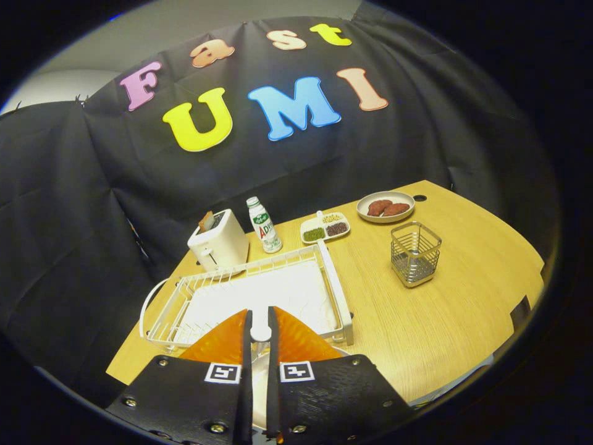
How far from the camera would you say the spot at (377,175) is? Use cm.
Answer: 90.8 cm
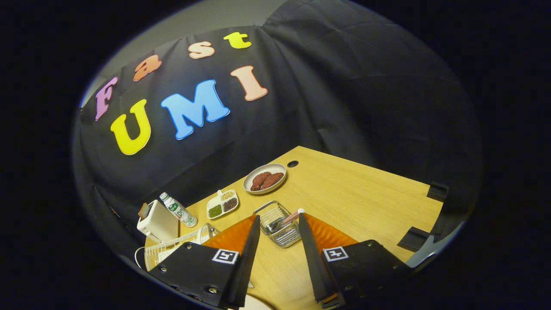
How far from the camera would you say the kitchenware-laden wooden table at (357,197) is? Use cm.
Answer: 32.6 cm
